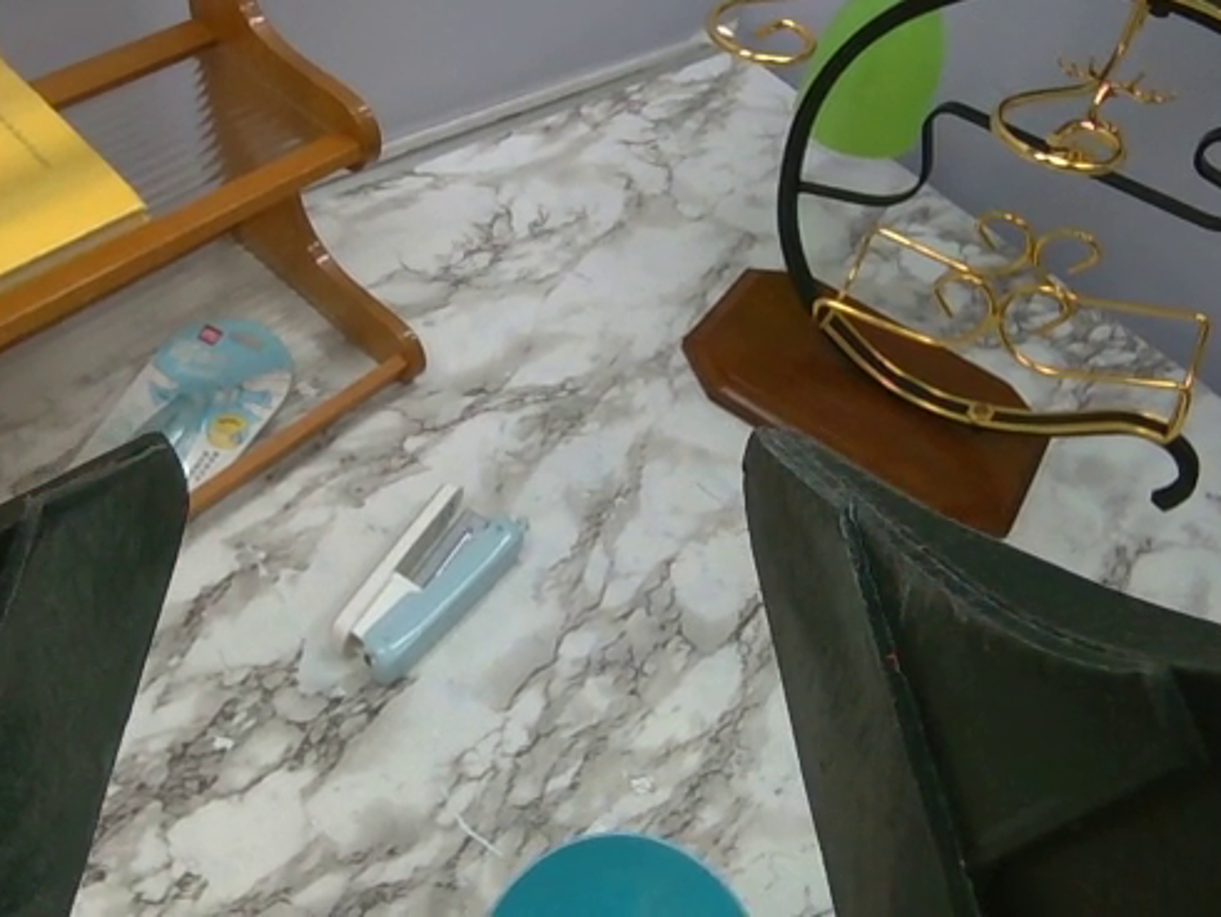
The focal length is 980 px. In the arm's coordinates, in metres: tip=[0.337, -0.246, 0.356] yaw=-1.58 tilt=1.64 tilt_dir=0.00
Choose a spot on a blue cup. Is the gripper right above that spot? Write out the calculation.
Blue cup: pixel (604, 873)
Where the gripper would land: below the image
Gap right in the image ~ 0.055 m
Gap up in the image ~ -0.006 m (measured in the arm's xy plane; from this camera angle, the point appears above the landing spot)
Image right, in the arm's axes = (cos(yaw), sin(yaw)) = (cos(-1.58), sin(-1.58)) = (-0.009, -1.000)
Image up, in the arm's axes = (-sin(yaw), cos(yaw)) = (1.000, -0.009)
Move = gap right * image right + gap up * image up = 0.055 * (-0.009, -1.000) + (-0.006) * (1.000, -0.009) = (-0.006, -0.055) m
Goal = tip + move = (0.337, -0.246) + (-0.006, -0.055) = (0.331, -0.301) m
Length of the move = sqrt((-0.006)**2 + (-0.055)**2) = 0.055 m
Lined up (within 0.02 m)? 0.055 >= 0.02, so no
